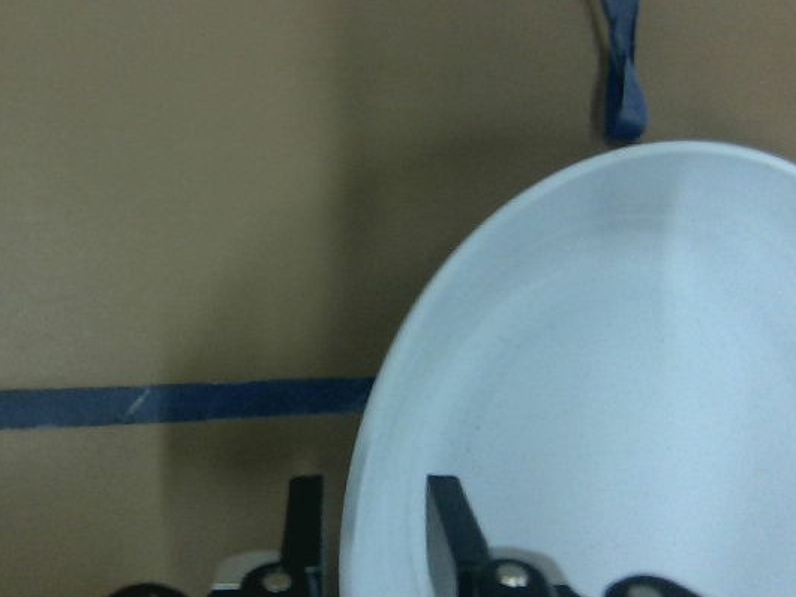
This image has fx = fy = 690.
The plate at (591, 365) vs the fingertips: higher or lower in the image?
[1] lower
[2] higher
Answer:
[2] higher
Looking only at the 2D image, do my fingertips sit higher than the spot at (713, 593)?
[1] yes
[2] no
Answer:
[1] yes
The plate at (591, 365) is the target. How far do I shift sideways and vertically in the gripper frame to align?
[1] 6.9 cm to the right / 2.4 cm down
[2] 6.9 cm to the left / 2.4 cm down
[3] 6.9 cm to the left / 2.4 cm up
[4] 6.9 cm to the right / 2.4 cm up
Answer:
[4] 6.9 cm to the right / 2.4 cm up
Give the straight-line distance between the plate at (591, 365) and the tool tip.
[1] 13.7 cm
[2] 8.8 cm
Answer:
[2] 8.8 cm
